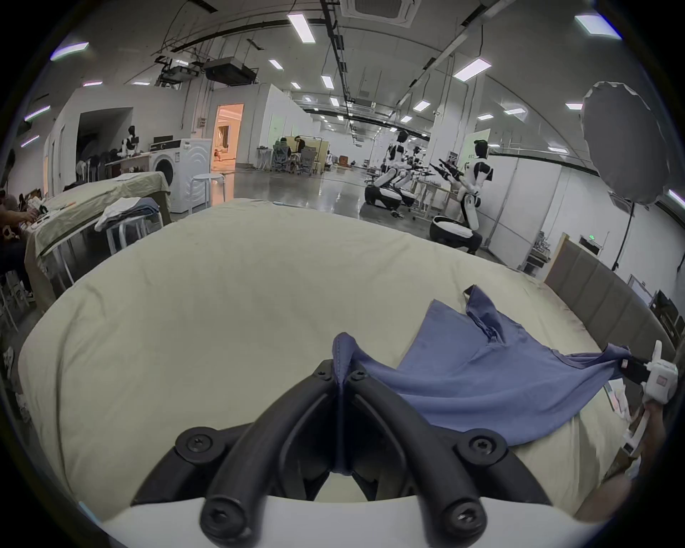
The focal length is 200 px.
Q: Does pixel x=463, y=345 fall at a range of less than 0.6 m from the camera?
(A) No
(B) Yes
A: B
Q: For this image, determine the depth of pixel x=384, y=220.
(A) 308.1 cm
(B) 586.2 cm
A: A
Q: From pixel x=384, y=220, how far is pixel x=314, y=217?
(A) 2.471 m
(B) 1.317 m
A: A
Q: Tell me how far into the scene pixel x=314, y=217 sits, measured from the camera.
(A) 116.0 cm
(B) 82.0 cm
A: B
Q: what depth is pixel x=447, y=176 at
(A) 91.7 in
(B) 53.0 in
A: A
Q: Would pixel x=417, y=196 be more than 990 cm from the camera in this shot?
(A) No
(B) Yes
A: A
